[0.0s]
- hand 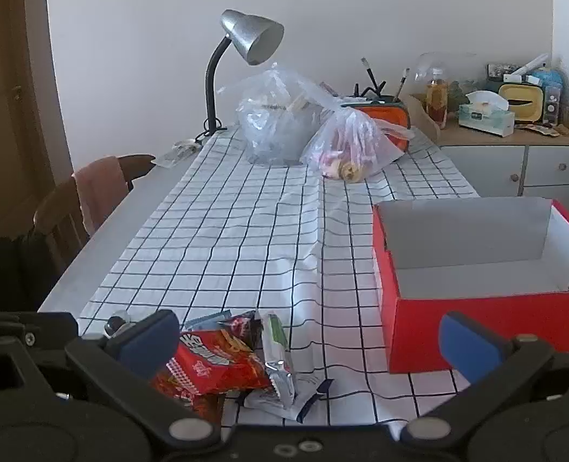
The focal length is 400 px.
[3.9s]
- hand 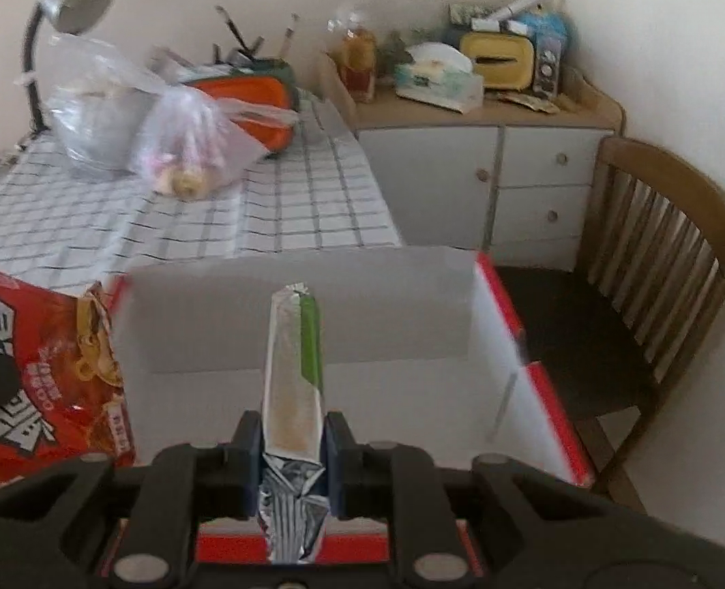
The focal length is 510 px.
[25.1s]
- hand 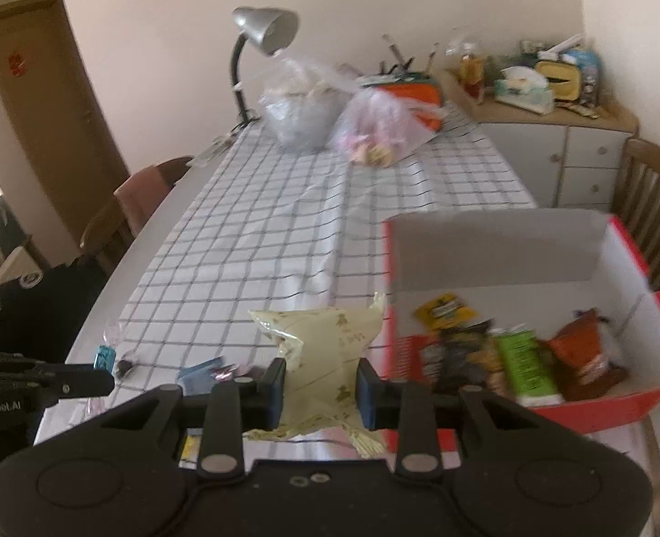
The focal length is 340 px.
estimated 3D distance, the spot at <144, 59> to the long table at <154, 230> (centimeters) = 77.9
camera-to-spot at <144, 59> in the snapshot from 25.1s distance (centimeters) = 92.1
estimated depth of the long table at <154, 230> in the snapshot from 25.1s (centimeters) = 66.6
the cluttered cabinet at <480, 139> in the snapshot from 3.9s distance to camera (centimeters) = 92.5
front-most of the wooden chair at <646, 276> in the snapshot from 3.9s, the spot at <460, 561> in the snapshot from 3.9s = spot at <460, 561> in the snapshot from 3.9s
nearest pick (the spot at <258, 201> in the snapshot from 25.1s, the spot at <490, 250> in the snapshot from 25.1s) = spot at <490, 250> in the snapshot from 25.1s
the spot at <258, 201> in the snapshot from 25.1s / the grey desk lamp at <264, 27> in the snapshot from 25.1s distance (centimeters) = 44.7
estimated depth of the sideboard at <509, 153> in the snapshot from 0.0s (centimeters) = 102.7
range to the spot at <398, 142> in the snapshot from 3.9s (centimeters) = 89.7
